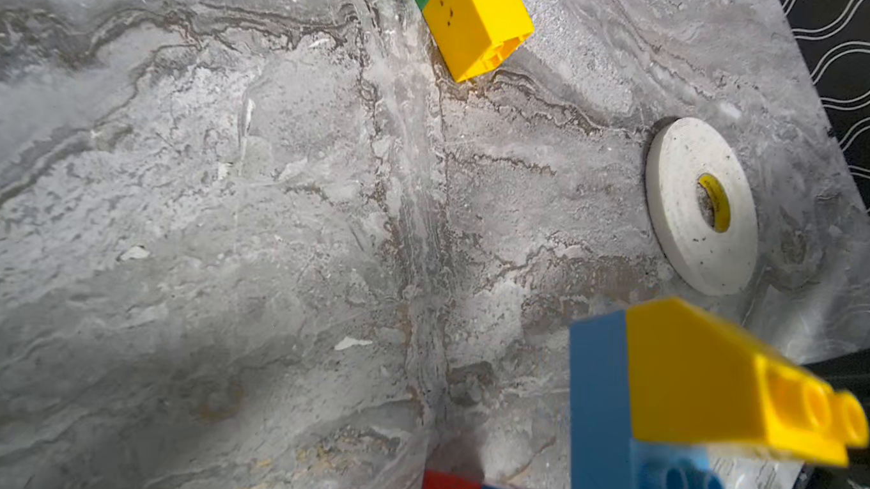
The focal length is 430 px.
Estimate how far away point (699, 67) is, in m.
0.352
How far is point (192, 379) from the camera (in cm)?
14.4
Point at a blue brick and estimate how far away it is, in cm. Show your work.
Pixel: (638, 484)
Opposite edges: (572, 459), (706, 457)
Span in pixels = sqrt((706 - 572)**2 + (459 - 457)**2) = 134 px
Real span ~ 3.1 cm
Distance from the camera = focal length * real span / span in pixels = 430 * 3.1 / 134 = 9.9 cm
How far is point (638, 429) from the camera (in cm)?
9.4
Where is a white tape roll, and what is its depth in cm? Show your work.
Pixel: (694, 162)
Opposite edges: (679, 120), (723, 294)
Span in pixels = sqrt((723 - 679)**2 + (294 - 120)**2) = 179 px
Real span ~ 11.7 cm
Distance from the camera = focal length * real span / span in pixels = 430 * 11.7 / 179 = 28.1 cm
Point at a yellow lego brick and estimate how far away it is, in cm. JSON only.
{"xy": [715, 388], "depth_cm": 8.4}
